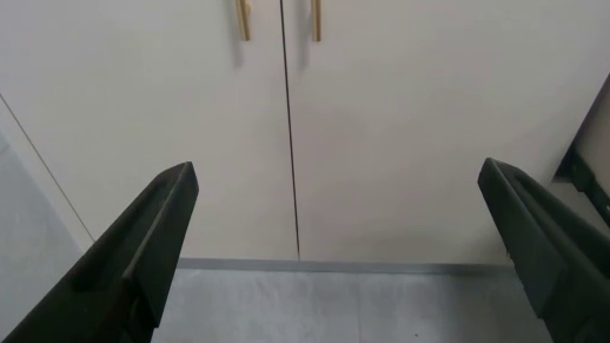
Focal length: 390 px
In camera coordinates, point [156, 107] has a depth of 547mm.
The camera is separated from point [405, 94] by 518mm.
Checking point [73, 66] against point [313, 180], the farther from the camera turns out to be point [313, 180].
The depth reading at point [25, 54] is 501mm.
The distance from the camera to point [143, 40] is 482mm.
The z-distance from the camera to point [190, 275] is 901mm.
